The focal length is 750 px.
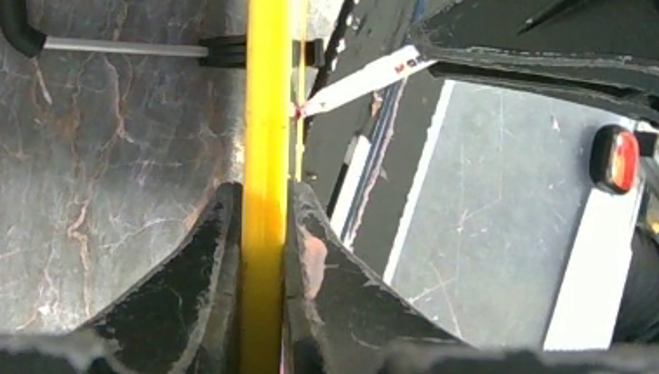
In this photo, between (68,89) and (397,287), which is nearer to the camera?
(68,89)

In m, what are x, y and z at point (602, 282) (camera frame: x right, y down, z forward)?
(0.287, 0.099, 0.835)

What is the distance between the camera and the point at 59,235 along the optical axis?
0.312 meters

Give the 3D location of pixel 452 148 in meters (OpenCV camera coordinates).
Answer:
(0.088, -0.029, 0.553)

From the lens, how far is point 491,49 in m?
0.250

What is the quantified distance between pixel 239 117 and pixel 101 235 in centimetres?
9.6

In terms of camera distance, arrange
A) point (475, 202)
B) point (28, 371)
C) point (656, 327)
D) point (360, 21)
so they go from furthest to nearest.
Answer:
1. point (656, 327)
2. point (475, 202)
3. point (360, 21)
4. point (28, 371)

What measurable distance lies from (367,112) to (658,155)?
513mm

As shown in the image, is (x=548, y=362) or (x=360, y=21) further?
(x=360, y=21)

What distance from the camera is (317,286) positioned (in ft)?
0.316

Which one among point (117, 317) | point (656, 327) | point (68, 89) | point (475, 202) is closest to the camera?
point (117, 317)

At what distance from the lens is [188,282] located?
9.7 cm

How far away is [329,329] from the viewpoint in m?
0.082

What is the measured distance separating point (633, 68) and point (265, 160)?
158 millimetres

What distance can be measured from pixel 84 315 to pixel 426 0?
305 millimetres

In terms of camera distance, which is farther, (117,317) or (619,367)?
(117,317)

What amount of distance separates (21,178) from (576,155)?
0.569 metres

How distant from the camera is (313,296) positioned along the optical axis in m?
0.093

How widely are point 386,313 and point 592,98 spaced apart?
0.624ft

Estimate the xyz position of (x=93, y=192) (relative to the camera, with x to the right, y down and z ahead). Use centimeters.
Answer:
(-10.3, 0.2, 32.2)

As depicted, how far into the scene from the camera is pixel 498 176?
61.5cm

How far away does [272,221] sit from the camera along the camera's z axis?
11.8 centimetres

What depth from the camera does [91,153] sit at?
317 mm
